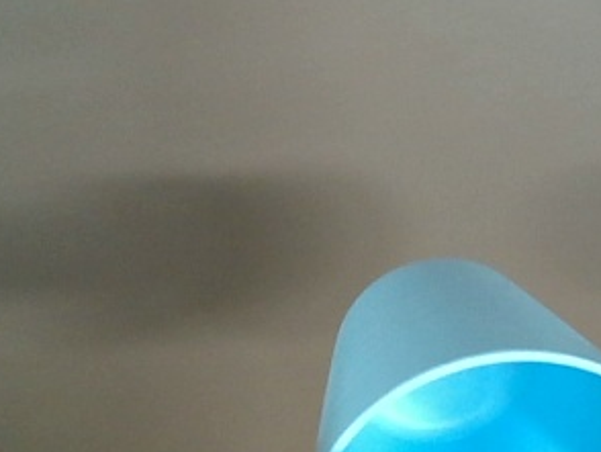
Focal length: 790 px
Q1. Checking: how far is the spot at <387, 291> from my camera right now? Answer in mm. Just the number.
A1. 201

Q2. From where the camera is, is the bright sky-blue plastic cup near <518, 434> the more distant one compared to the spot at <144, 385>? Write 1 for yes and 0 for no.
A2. 0

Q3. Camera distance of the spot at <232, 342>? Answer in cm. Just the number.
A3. 37.4

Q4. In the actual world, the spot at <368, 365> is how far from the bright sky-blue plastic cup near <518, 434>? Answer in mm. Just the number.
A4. 81

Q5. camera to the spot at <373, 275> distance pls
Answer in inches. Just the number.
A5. 14.2

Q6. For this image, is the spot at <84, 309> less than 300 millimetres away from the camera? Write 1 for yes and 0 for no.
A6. 0

